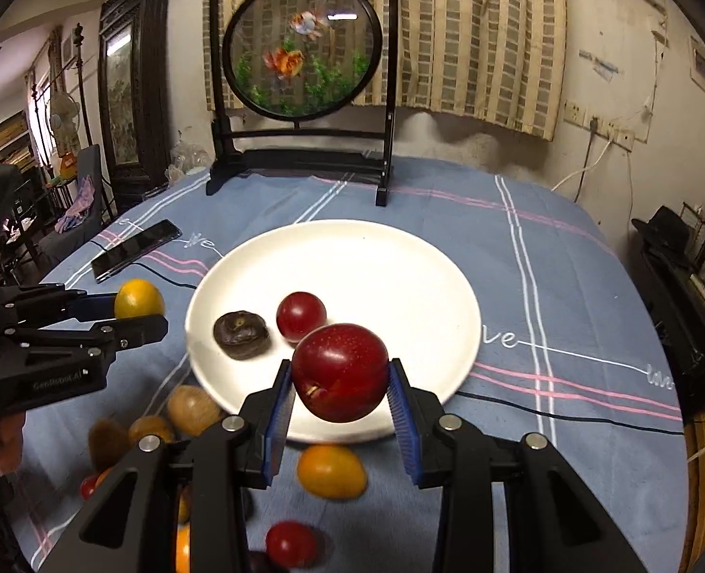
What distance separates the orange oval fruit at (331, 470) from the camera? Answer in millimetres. 143 millimetres
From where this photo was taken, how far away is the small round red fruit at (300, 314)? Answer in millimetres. 223 millimetres
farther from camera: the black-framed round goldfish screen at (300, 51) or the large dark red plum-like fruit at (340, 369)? The black-framed round goldfish screen
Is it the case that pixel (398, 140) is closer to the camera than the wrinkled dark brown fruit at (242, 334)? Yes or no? No
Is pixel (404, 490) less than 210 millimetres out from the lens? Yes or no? Yes
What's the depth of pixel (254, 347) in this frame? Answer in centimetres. 22 centimetres
